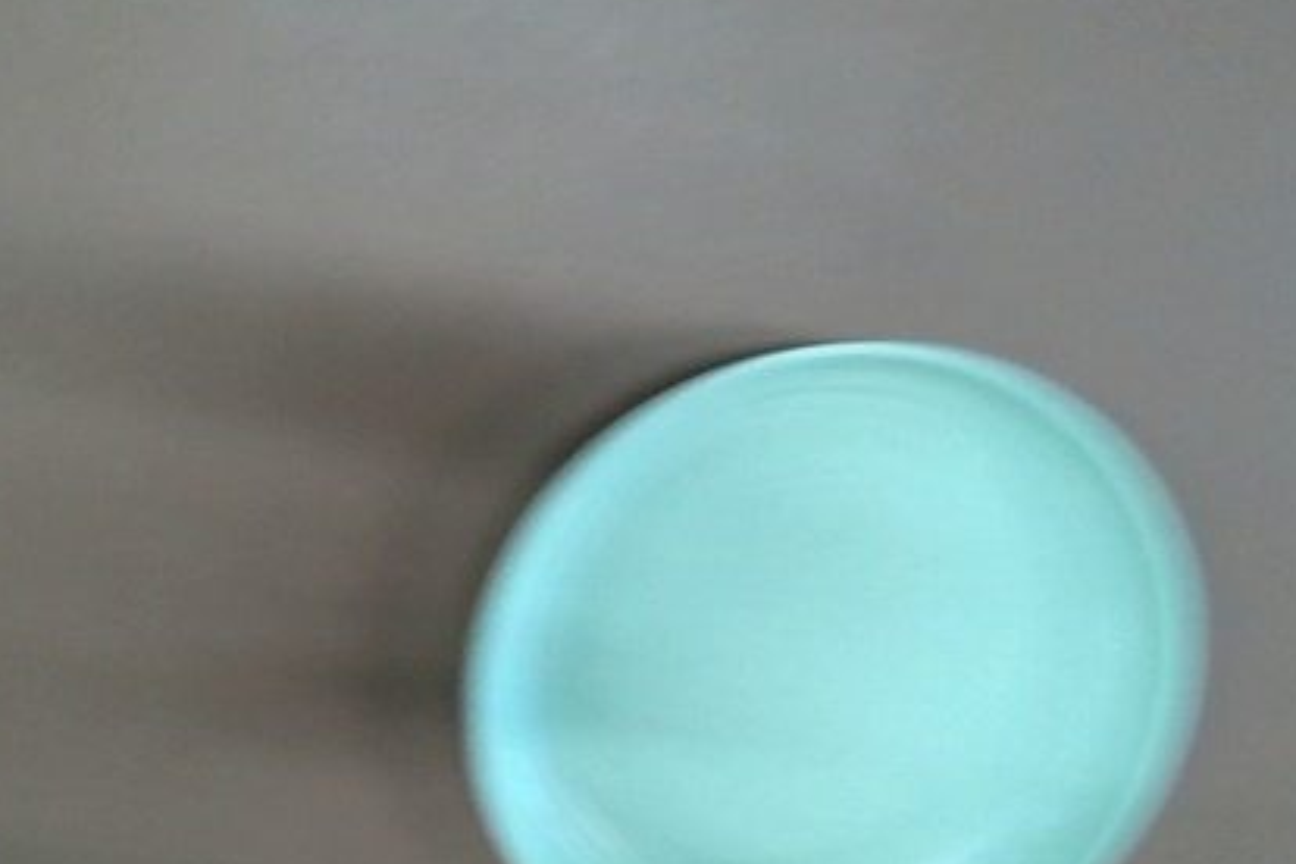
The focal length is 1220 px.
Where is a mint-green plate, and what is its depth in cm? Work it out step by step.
Location: (837, 649)
Opposite edges: (468, 676), (1200, 676)
Size in pixels = 1200 - 468 = 732 px
Physical size ≈ 20.3 cm
Depth = focal length · physical size / size in pixels = 1220 · 20.3 / 732 = 33.8 cm
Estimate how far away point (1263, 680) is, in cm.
36.1
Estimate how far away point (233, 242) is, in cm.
31.4
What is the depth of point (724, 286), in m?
0.321
